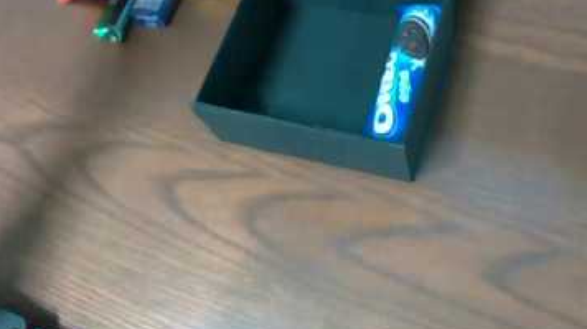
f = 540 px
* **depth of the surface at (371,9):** 561 mm
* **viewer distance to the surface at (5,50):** 702 mm
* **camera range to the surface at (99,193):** 579 mm
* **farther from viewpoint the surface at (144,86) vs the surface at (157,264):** the surface at (144,86)
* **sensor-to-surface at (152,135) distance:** 590 mm
